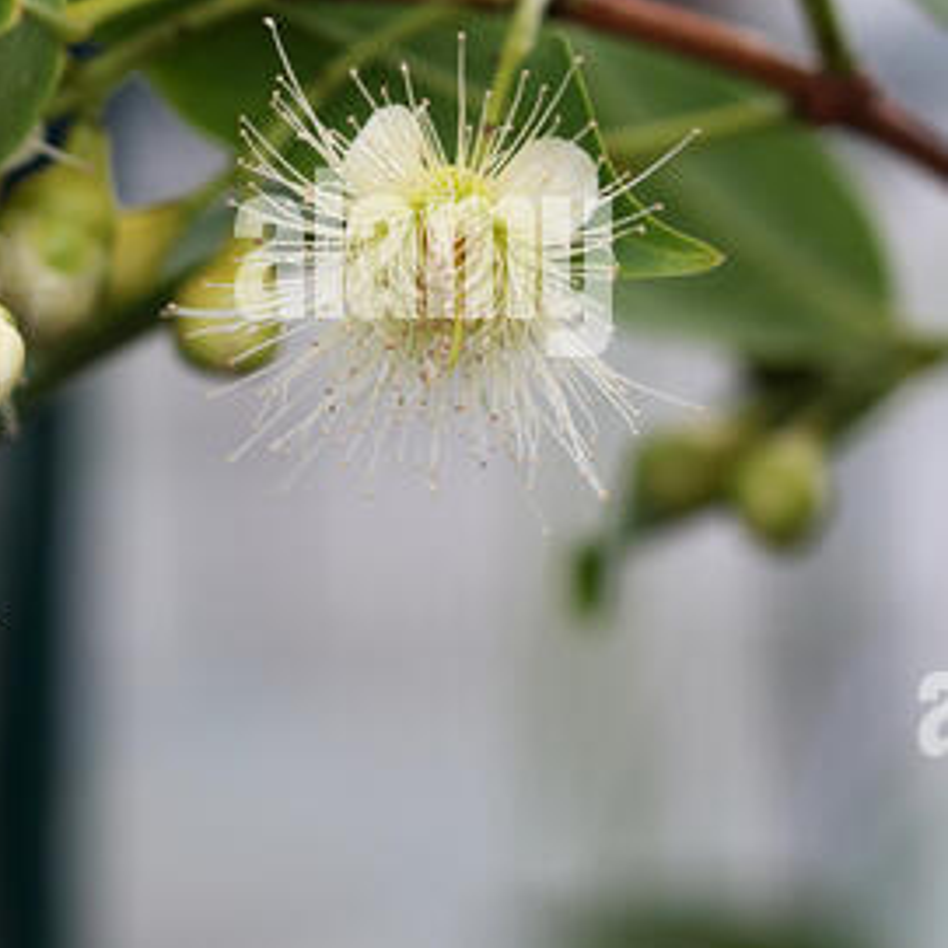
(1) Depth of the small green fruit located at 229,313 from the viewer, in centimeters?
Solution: Approximately 35 centimeters
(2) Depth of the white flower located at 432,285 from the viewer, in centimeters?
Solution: Approximately 34 centimeters
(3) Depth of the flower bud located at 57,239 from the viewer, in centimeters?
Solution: Approximately 35 centimeters
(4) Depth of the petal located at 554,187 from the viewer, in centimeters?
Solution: Approximately 33 centimeters
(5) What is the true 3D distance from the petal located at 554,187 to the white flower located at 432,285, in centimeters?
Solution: Approximately 2 centimeters
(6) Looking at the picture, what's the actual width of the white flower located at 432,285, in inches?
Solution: Approximately 2 inches
